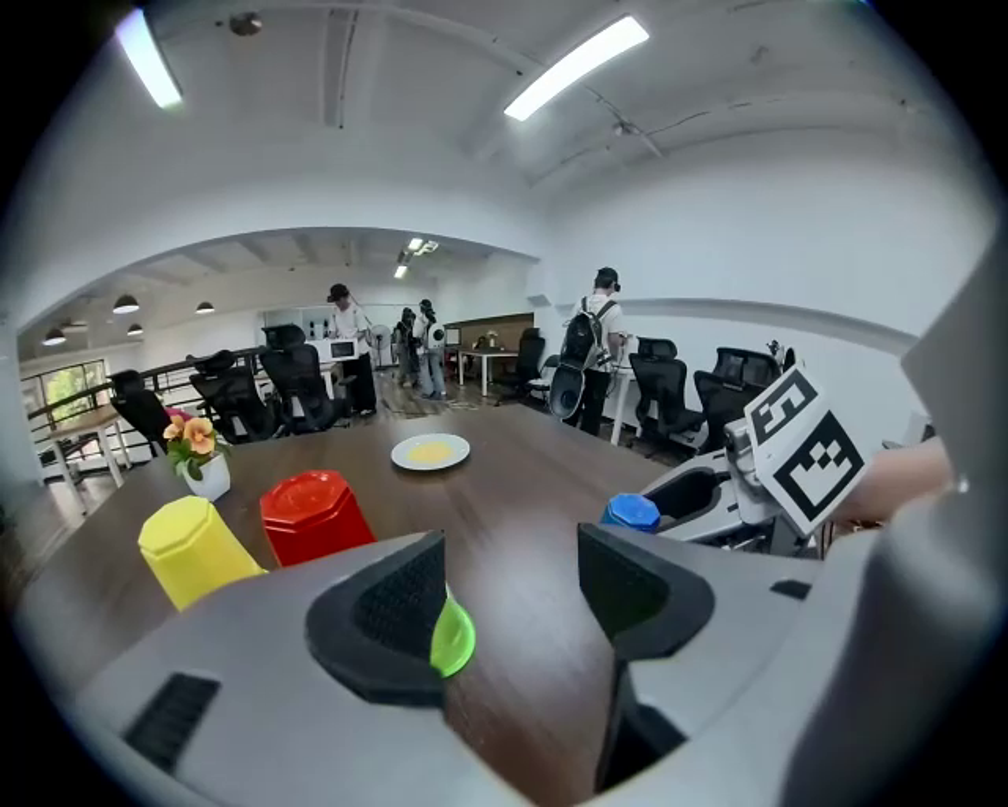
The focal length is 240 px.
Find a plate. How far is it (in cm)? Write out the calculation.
Pixel: (432, 451)
Opposite edges: (391, 453), (468, 453)
Apparent size = 468 - 391 = 77 px
True size ≈ 15.5 cm
Depth = focal length × true size / apparent size = 240 × 15.5 / 77 = 48.3 cm
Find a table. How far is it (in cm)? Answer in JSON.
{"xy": [518, 483], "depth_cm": 38.3}
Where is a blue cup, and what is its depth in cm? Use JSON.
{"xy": [633, 513], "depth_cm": 18.6}
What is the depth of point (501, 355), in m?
3.727
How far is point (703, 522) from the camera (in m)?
0.134
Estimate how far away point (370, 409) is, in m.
2.832
